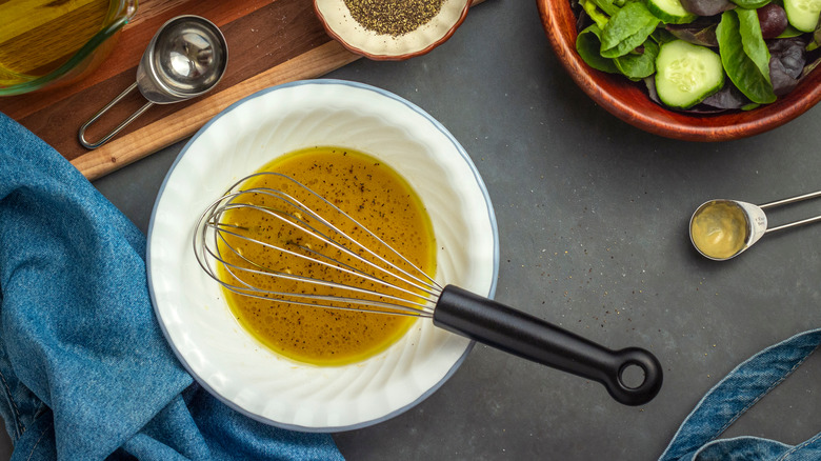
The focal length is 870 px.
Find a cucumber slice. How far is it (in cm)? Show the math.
Position in the image: (686, 74)
Edge pixels: (656, 81), (721, 65)
Size in the image = sqrt((721 - 656)^2 + (81 - 65)^2) = 67 px
Physical size ≈ 3.5 cm
Depth = focal length * physical size / size in the image = 870 * 3.5 / 67 = 45.4 cm
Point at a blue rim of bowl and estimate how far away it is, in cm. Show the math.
Position in the image: (152, 231)
Edge pixels: (231, 407), (411, 104)
Size in the image = sqrt((411 - 231)^2 + (407 - 104)^2) = 352 px
Physical size ≈ 18.0 cm
Depth = focal length * physical size / size in the image = 870 * 18.0 / 352 = 44.5 cm
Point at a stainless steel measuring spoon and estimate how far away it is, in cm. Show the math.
Position in the image: (173, 68)
Edge pixels: (82, 144), (219, 29)
Size in the image = sqrt((219 - 82)^2 + (144 - 29)^2) = 179 px
Physical size ≈ 9.7 cm
Depth = focal length * physical size / size in the image = 870 * 9.7 / 179 = 47.1 cm
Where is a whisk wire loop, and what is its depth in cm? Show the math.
Position in the image: (312, 227)
Edge pixels: (200, 219), (438, 297)
Size in the image = sqrt((438 - 200)^2 + (297 - 219)^2) = 250 px
Physical size ≈ 13.6 cm
Depth = focal length * physical size / size in the image = 870 * 13.6 / 250 = 47.3 cm
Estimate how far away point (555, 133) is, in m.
0.497
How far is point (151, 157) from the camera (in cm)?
48.1
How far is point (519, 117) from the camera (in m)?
0.496
